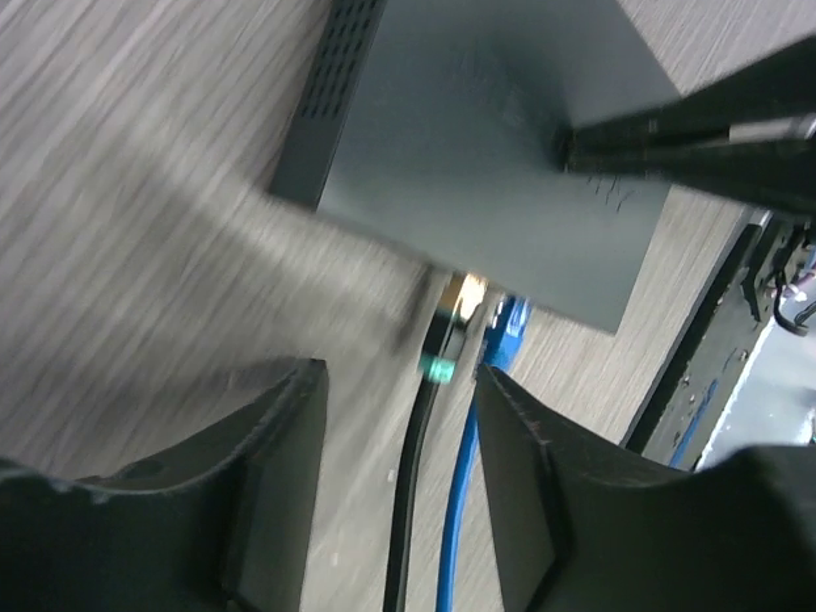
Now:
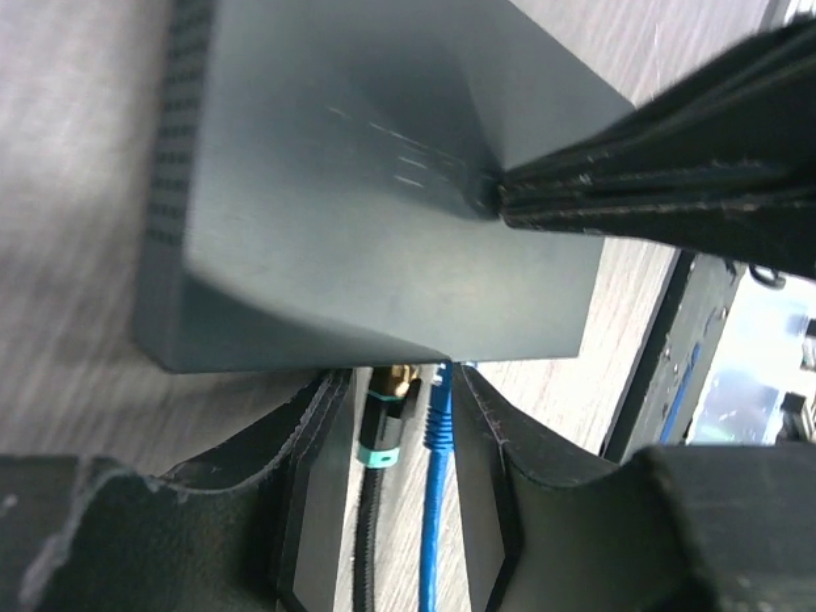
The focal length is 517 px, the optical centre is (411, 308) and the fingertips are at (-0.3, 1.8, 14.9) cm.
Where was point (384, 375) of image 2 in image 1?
[453, 293]
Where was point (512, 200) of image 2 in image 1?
[580, 147]
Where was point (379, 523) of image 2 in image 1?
[424, 444]
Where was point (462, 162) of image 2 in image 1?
[544, 112]
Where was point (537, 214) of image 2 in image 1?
[602, 158]
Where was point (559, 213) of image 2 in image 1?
[624, 157]
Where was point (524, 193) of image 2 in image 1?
[593, 140]
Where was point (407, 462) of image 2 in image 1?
[454, 392]
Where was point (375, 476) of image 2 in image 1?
[430, 392]
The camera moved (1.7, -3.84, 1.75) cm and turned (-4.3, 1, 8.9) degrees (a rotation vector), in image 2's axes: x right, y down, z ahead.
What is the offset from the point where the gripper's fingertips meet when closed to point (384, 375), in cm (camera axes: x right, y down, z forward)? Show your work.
In image 1: (453, 293)
Lens distortion: small
Corrected for the turn = (453, 293) rotated by (4.3, -1, -8.9) degrees = (438, 249)
Disparity in y = 249 - 375 = -126 px
Pixels from centre = 249 - 308 = -59 px
Depth = (focal length · move down - pixels from centre · move ahead) / disparity = (517 · (-3.84) - (-59) · 1.75) / (-126) = (-1985.28 - (-103.25)) / (-126) = -1882.03 / (-126) = 14.9 cm
Right of the camera = (x - centre x) · depth / focal length = (384 - 411) · 14.9 / 517 = -0.8 cm
Down from the camera = (y - centre y) · depth / focal length = (375 - 308) · 14.9 / 517 = 1.9 cm
From the fingertips = (right, down, depth) - fingertips = (-0.8, 1.9, 14.9) - (-0.3, 1.8, 14.9) = (-0.5, 0.1, 0.0) cm
Would the fingertips close on that exact spot? yes
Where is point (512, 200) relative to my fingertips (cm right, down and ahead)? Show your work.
In image 1: (580, 147)
Lens distortion: small
Corrected for the turn = (580, 147) rotated by (4.3, -1, -8.9) degrees = (544, 80)
Disparity in y = 80 - 200 = -120 px
Pixels from centre = 80 - 308 = -228 px
Depth = (focal length · move down - pixels from centre · move ahead) / disparity = (517 · (-3.84) - (-228) · 1.75) / (-120) = (-1985.28 - (-399)) / (-120) = -1586.28 / (-120) = 13.2 cm
Right of the camera = (x - centre x) · depth / focal length = (512 - 411) · 13.2 / 517 = 2.6 cm
Down from the camera = (y - centre y) · depth / focal length = (200 - 308) · 13.2 / 517 = -2.8 cm
From the fingertips = (right, down, depth) - fingertips = (2.6, -2.8, 13.2) - (-0.3, 1.8, 14.9) = (2.9, -4.6, -1.7) cm
Would the fingertips close on that exact spot? no
